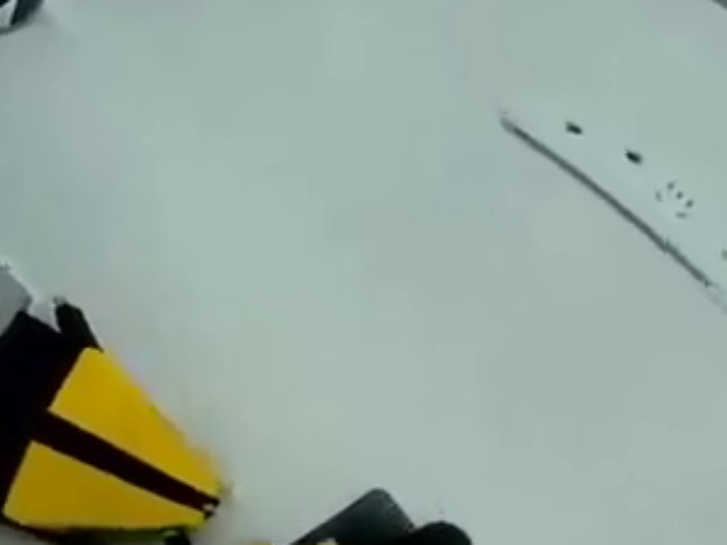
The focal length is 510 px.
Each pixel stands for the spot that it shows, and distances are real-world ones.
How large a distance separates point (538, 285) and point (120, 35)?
0.336 meters

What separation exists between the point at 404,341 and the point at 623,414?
0.262 ft

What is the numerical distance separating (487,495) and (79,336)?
13.6cm

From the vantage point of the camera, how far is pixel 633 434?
0.148 m

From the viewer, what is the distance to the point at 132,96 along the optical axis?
0.264 m

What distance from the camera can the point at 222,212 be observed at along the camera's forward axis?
202mm

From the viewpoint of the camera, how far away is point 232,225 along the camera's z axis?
19.7cm

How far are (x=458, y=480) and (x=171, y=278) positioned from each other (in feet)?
0.397

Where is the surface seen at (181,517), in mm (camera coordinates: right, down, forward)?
(-42, 59, 108)

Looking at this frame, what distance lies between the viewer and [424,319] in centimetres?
17.3

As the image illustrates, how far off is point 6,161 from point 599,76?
369 mm

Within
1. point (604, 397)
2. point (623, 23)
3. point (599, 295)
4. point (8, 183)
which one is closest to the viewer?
point (604, 397)

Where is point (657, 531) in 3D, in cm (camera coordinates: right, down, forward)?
(9.5, 7.6, 12.6)

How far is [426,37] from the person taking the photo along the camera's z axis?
0.318 m

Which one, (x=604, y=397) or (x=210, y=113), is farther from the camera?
(x=210, y=113)

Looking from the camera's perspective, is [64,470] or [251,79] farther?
[251,79]

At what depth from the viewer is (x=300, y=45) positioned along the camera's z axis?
30.4 centimetres

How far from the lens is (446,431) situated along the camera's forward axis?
0.147 meters

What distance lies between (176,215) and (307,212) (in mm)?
54

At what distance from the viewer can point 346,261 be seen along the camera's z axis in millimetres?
188

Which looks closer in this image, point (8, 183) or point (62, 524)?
point (62, 524)

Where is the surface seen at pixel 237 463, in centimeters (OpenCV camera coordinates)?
(-3.5, 5.5, 13.6)

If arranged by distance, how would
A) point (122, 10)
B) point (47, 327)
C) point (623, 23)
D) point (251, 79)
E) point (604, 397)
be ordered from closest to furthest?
point (47, 327) < point (604, 397) < point (251, 79) < point (122, 10) < point (623, 23)
